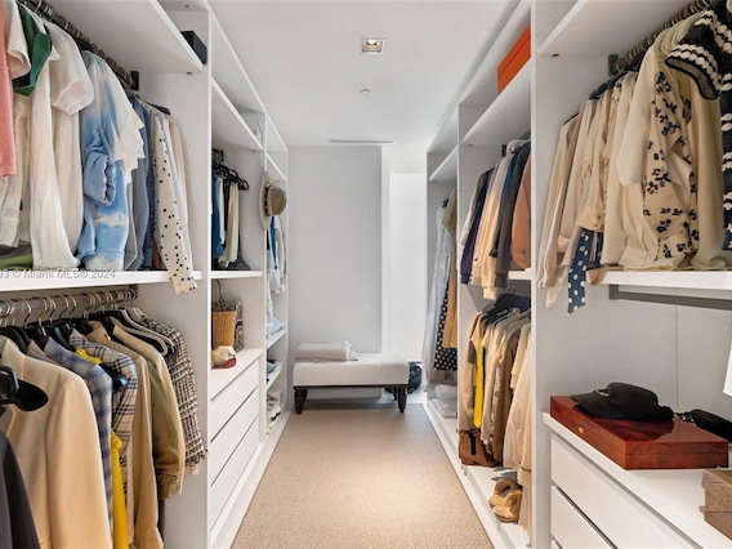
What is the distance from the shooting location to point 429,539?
6.63ft

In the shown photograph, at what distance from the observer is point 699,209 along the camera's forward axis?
109 cm

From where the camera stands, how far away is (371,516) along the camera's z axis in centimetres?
221

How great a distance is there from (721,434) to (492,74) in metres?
1.87

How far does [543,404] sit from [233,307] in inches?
72.4

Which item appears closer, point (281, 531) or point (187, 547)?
point (187, 547)

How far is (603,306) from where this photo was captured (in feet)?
5.30

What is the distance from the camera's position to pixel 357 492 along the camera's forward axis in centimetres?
244

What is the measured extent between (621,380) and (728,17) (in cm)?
110

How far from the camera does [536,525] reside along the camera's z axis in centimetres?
161

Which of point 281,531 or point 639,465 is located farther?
point 281,531

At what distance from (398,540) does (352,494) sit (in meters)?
0.47

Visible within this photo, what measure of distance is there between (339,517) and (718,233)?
1.88m

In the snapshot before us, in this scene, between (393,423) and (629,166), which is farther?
(393,423)

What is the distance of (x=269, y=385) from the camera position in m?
3.59

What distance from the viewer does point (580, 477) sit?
1365 mm

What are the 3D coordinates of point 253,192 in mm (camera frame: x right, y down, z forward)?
(-690, -500, 2910)

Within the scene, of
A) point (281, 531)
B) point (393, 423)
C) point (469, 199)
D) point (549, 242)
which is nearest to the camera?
point (549, 242)

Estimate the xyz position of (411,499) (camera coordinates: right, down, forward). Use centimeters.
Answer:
(23, 112, 238)

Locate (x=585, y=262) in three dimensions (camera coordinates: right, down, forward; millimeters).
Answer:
(653, -36, 1424)

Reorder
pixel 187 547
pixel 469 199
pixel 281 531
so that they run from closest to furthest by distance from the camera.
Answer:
pixel 187 547, pixel 281 531, pixel 469 199

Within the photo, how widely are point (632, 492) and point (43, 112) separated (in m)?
1.58

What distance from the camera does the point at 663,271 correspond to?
1.17m
